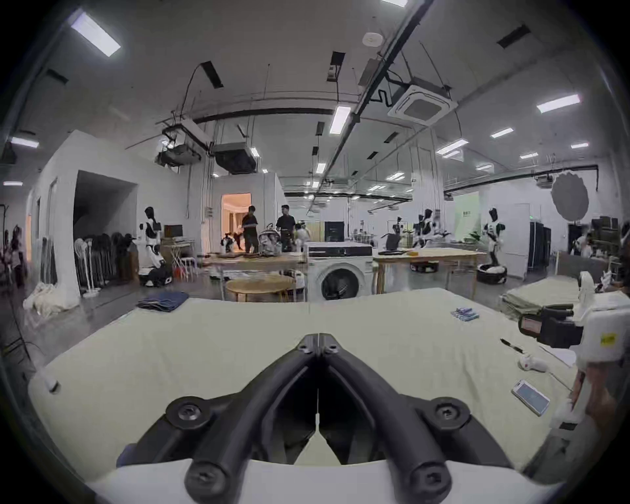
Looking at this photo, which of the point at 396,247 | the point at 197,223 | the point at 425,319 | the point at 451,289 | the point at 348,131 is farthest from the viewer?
the point at 197,223

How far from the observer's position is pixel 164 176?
415.1 centimetres

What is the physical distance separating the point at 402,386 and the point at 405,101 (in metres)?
3.828

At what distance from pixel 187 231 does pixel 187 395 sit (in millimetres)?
6440

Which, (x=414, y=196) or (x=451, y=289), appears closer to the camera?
(x=451, y=289)

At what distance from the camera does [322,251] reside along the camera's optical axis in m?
1.604

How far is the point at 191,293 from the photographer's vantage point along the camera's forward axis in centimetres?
270.4

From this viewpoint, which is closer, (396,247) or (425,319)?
(425,319)

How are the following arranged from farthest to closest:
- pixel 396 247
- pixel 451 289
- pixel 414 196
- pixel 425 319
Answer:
pixel 414 196 → pixel 451 289 → pixel 396 247 → pixel 425 319

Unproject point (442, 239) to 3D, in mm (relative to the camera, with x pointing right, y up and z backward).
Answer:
(3181, 340, -3990)

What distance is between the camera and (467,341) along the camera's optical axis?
529 millimetres

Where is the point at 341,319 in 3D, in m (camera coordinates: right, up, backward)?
(0.124, -0.321, -0.860)

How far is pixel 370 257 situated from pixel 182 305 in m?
1.504

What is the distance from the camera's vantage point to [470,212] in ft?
12.853

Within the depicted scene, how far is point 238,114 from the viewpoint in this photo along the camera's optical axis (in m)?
3.236

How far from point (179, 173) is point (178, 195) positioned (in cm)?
81.1

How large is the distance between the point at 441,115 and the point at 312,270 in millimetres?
3839

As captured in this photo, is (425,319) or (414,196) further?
(414,196)

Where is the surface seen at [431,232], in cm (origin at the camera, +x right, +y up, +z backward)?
(284.7, 49.2, -399.3)

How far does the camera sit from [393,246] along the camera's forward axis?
2.228 meters

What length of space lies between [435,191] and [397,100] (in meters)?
4.726

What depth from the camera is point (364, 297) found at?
44.94 inches

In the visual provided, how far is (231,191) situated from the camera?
6093 millimetres
